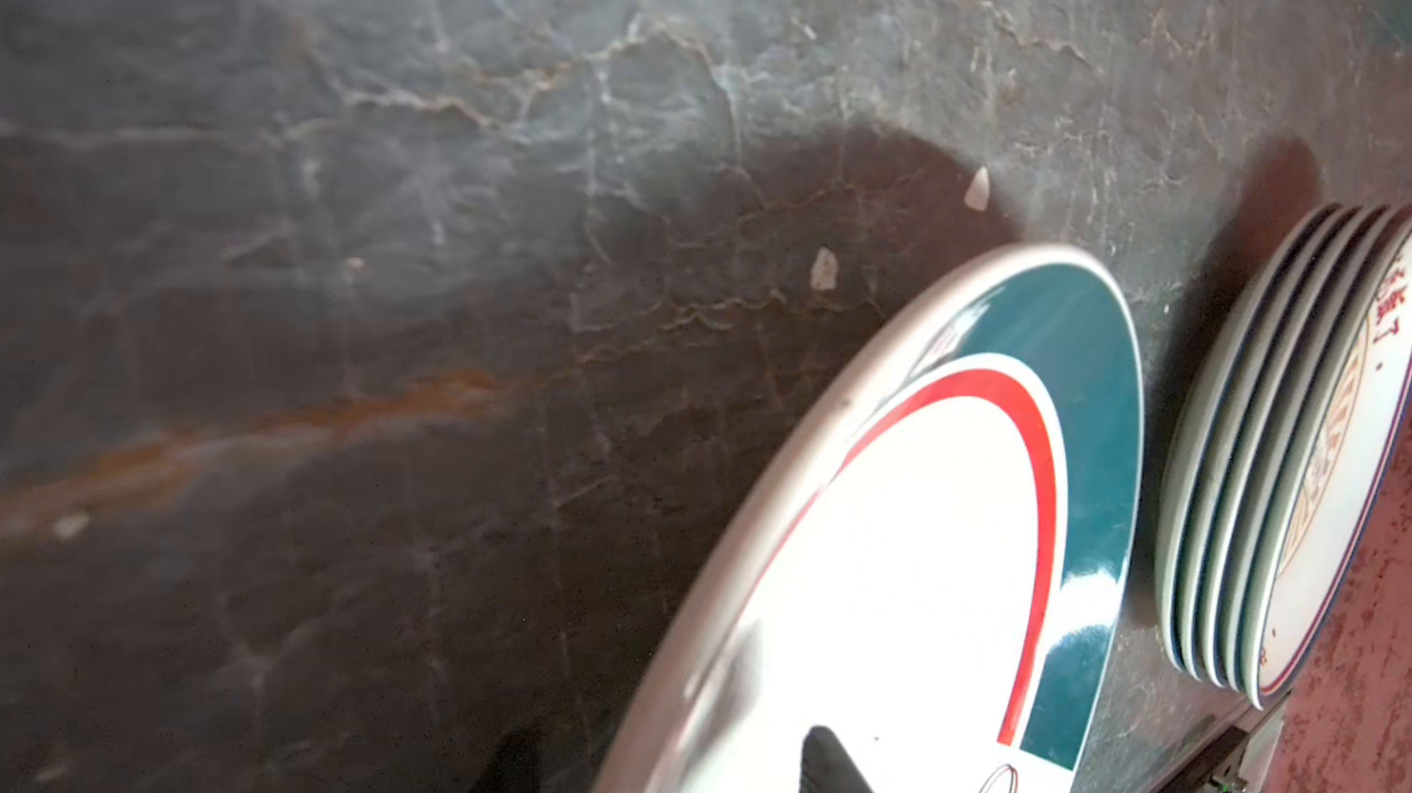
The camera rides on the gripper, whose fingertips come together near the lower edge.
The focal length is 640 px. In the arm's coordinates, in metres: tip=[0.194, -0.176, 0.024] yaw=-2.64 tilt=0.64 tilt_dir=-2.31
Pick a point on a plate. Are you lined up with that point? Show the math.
Plate: at (1347, 429)
Where the gripper would land if lowered vertically: (604, 701)
Error right in the picture ≈ 0.361 m
Error up in the picture ≈ -0.016 m, ignoring height (the point only appears above the landing spot because of the viewpoint)
Picture right, in the arm's axes = (cos(yaw), sin(yaw)) = (cos(-2.64), sin(-2.64)) = (-0.877, -0.481)
Picture up, in the arm's axes = (-sin(yaw), cos(yaw)) = (0.481, -0.877)
Move = error right × picture right + error up × picture up = 0.361 × (-0.877, -0.481) + (-0.016) × (0.481, -0.877) = (-0.324, -0.160) m
Target = tip + move = (0.194, -0.176) + (-0.324, -0.160) = (-0.130, -0.336) m
Distance to move = √((-0.324)² + (-0.160)²) = 0.361 m
Lined up (within 0.02 m)? 0.361 ≥ 0.02, so no
